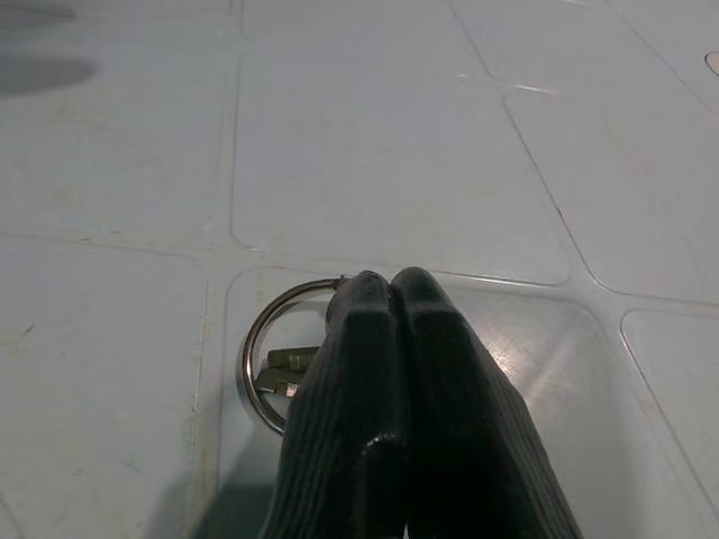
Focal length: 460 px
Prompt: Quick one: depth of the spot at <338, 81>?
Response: Approx. 18.0 cm.

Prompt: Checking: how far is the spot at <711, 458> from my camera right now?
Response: Approx. 10.8 cm.

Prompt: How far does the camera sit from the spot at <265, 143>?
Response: Approx. 15.1 cm.

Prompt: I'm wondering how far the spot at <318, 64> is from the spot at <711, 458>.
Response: Approx. 18.0 cm.

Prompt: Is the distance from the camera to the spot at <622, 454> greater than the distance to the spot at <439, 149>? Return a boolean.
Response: False

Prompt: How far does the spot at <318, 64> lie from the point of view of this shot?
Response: Approx. 18.5 cm.

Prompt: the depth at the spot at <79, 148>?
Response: Approx. 13.8 cm.

